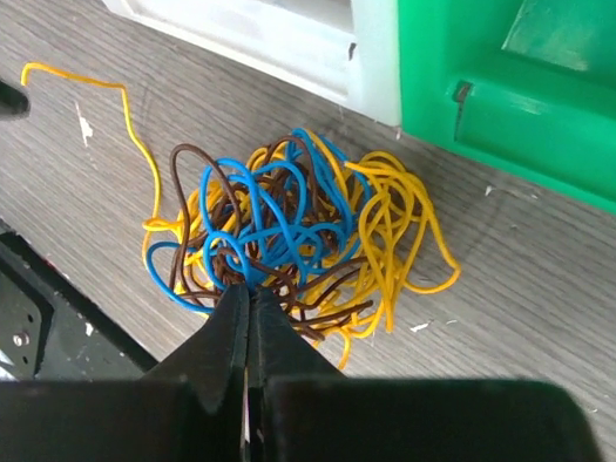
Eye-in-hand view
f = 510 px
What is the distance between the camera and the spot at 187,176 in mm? 230 mm
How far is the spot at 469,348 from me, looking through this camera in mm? 188 mm
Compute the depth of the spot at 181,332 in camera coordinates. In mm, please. 262 mm
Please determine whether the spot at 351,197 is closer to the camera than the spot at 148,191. yes
